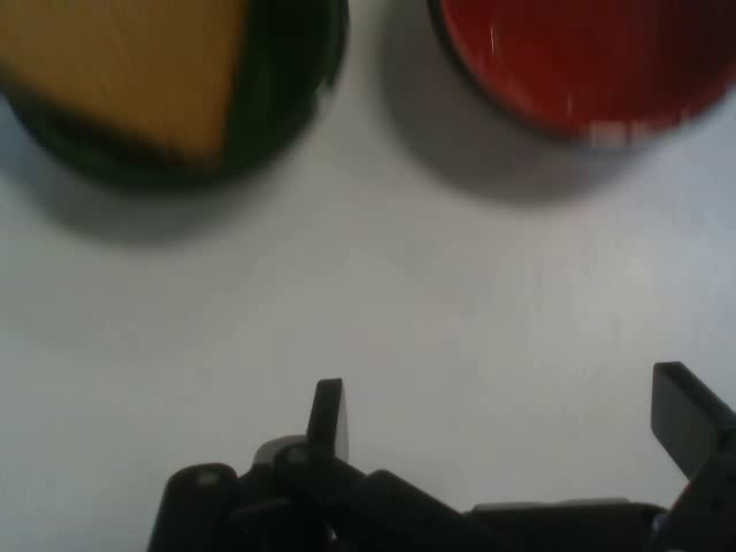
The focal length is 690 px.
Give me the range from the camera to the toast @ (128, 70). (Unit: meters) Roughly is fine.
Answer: Around 0.28 m.
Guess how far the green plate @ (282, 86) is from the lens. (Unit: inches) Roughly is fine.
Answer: Around 13 in.
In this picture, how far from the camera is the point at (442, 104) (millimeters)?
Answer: Around 360 mm.
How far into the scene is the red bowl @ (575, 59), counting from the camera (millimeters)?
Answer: Around 346 mm.
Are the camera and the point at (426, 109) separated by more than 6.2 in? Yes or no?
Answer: Yes.
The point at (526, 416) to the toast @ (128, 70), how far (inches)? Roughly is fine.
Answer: Around 9 in.
